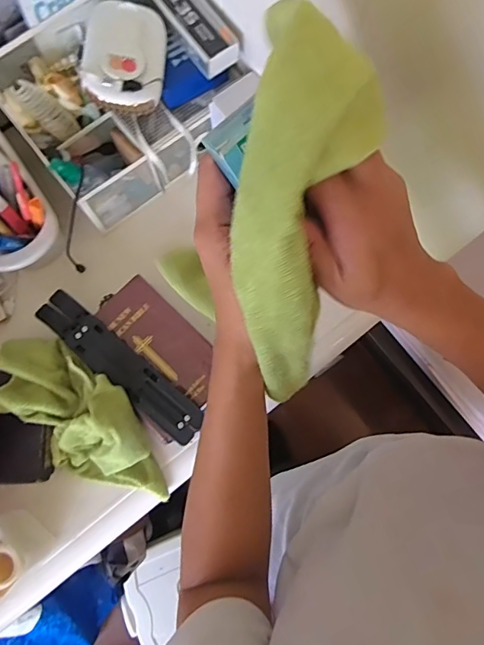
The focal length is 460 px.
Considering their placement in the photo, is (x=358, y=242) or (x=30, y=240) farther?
(x=30, y=240)

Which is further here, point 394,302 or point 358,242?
point 394,302

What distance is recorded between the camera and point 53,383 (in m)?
0.532

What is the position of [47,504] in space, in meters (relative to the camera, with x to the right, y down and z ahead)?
(-0.243, 0.228, 0.585)

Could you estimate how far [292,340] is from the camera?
0.275m

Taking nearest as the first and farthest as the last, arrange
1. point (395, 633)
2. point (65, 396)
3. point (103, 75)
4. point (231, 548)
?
1. point (395, 633)
2. point (231, 548)
3. point (103, 75)
4. point (65, 396)

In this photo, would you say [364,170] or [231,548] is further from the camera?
[231,548]

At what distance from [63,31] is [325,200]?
17.04 inches

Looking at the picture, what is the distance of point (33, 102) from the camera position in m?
0.517

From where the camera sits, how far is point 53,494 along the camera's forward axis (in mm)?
597

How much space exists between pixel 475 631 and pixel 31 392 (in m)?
0.464

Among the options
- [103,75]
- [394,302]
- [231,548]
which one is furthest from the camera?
[103,75]

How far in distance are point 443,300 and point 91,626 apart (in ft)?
4.083

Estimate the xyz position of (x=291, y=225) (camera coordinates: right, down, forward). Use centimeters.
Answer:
(2.3, -4.4, 21.1)

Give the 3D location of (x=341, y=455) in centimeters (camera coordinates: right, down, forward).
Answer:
(10.0, 13.2, 45.8)

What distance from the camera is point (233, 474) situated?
0.334 metres

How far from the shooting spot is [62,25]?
0.504 metres

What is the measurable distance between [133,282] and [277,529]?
12.89 inches

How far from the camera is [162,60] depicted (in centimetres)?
51.1

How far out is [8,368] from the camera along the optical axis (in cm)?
52.0

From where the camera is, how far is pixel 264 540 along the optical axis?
0.362 meters

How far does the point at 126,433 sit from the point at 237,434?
23.3 centimetres

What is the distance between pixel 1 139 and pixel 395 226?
47.2 cm
